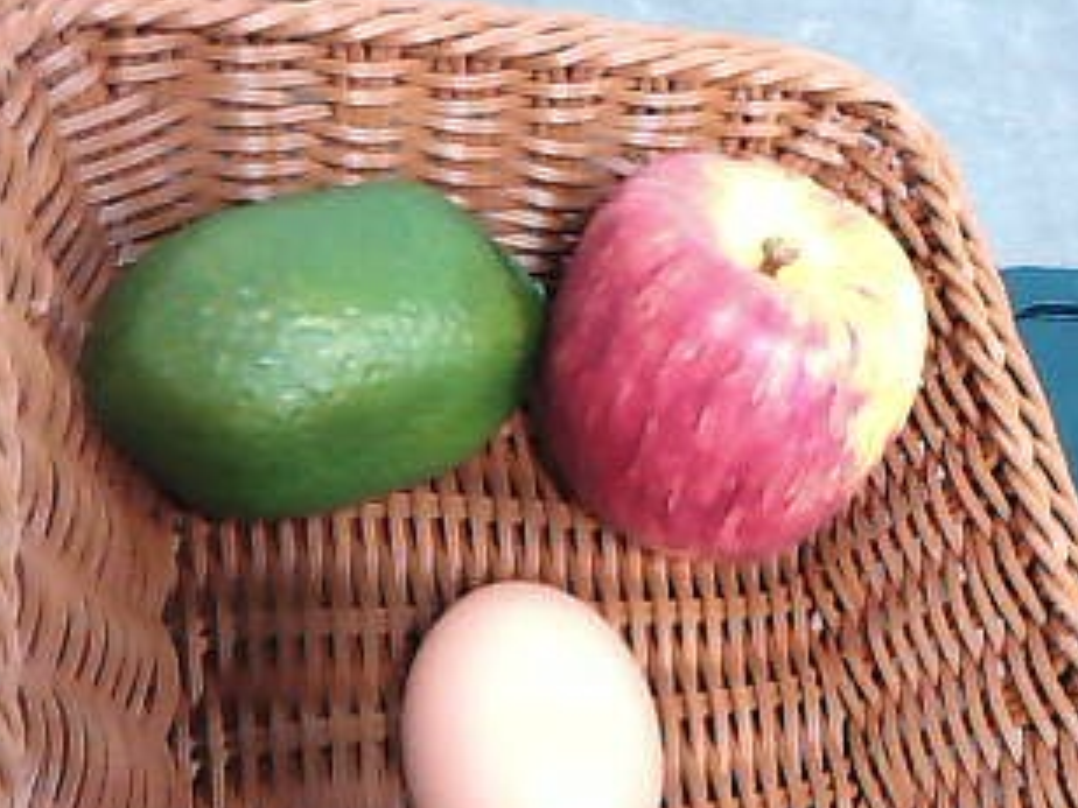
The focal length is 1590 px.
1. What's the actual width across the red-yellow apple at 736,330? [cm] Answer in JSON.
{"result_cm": 6.6}
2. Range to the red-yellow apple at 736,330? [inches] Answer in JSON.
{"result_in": 10.9}
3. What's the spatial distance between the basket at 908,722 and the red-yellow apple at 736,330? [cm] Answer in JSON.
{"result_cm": 8.9}
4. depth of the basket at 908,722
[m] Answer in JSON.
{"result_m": 0.316}
